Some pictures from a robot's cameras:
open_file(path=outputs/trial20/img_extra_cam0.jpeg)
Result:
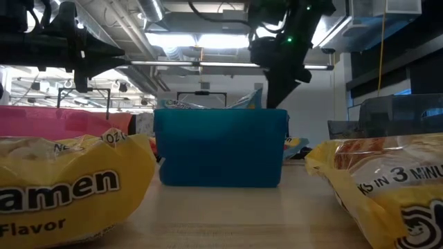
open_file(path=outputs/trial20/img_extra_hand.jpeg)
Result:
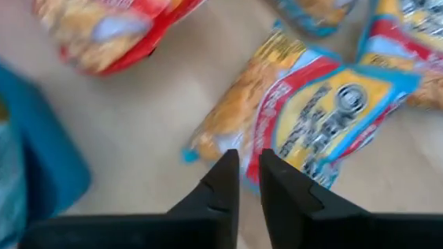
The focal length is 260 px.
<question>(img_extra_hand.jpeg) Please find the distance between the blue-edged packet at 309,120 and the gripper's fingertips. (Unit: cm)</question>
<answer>8.9</answer>
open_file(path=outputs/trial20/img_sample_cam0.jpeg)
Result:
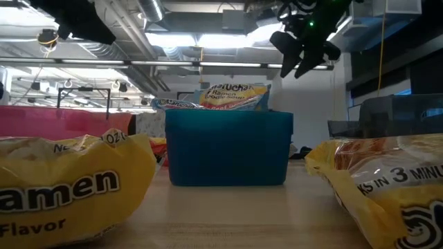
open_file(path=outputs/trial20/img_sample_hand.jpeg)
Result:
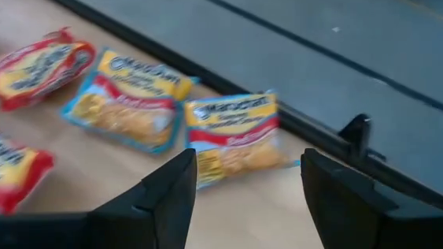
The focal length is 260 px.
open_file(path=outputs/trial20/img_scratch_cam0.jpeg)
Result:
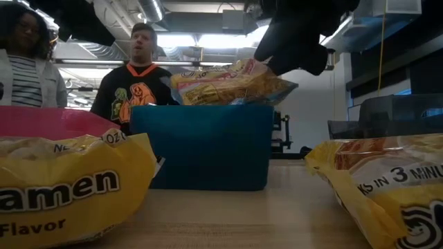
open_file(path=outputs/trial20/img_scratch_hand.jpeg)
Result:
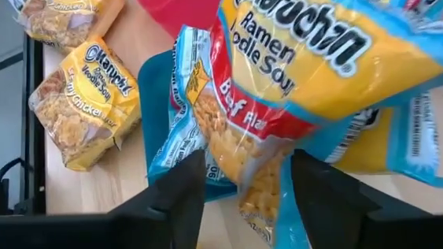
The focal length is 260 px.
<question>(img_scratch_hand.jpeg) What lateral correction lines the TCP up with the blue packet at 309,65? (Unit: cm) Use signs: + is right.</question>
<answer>1.6</answer>
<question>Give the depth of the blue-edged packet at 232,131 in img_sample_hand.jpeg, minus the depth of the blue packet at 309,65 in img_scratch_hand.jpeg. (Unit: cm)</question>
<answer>22.3</answer>
